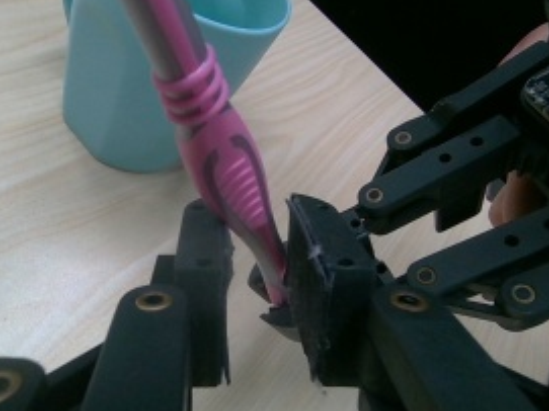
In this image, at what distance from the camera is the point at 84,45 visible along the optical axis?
0.559 feet

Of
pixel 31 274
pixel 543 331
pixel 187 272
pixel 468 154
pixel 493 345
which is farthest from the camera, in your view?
pixel 543 331

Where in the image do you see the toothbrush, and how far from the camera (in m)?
[211, 114], 0.073 m

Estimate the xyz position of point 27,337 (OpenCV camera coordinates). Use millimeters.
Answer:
(-94, 50, 155)

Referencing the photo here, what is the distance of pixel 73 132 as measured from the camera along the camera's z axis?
212mm

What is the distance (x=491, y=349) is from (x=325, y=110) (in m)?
0.20

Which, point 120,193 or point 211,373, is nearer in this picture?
point 211,373

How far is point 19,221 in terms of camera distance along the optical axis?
0.17 m

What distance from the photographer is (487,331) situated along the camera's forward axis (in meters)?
0.31

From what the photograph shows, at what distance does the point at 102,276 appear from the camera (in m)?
0.18

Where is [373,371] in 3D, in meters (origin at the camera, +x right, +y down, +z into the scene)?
(0.016, 0.028, 0.077)

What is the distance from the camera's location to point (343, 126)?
357 millimetres

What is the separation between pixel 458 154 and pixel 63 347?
6.13 inches

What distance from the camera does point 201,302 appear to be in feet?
0.25

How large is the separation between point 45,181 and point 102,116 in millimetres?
41

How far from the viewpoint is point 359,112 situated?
1.264ft

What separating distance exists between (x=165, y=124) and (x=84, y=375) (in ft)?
0.47
